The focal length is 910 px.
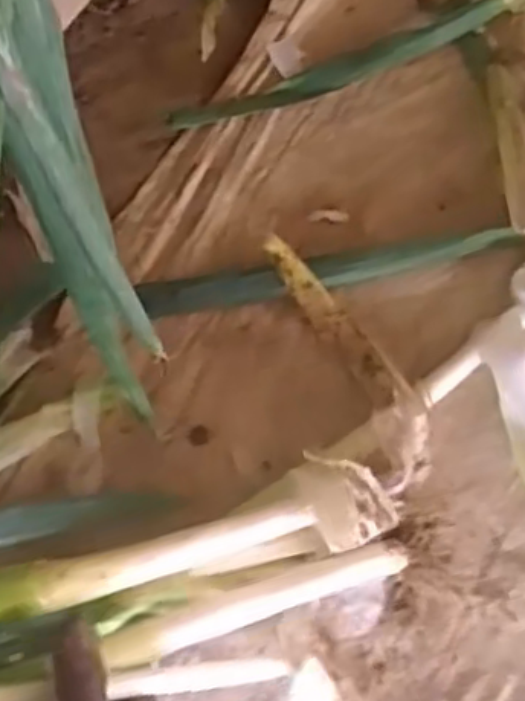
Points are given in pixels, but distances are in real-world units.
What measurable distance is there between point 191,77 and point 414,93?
183 millimetres

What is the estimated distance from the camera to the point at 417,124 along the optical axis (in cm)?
72.8

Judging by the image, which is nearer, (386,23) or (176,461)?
(176,461)

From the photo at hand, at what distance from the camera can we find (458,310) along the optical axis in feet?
2.25

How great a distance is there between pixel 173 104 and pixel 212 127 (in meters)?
0.04

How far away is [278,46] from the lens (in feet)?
2.39

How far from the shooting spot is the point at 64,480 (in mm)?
633

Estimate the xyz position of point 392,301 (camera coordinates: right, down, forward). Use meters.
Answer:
(0.098, -0.038, 0.687)

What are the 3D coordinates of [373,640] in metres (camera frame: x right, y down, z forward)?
(0.072, 0.186, 0.616)

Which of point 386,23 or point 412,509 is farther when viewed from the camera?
point 386,23

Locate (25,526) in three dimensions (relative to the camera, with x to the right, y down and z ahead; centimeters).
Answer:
(-13.4, 9.7, 52.2)

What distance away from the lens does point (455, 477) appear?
2.143 ft

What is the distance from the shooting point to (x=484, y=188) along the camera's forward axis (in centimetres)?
71.6

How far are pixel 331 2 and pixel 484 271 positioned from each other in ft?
0.87

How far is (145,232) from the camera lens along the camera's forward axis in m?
0.69

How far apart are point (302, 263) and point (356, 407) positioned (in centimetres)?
11.1

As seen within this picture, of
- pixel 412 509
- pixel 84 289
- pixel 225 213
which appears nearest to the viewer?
pixel 84 289

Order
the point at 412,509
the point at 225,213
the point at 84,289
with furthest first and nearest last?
the point at 225,213
the point at 412,509
the point at 84,289

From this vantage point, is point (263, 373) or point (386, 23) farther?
point (386, 23)

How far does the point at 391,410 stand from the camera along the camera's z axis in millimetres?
632

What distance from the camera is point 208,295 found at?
67.2 cm

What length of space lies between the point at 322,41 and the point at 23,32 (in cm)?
41.4

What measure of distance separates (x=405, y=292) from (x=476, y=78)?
0.656ft
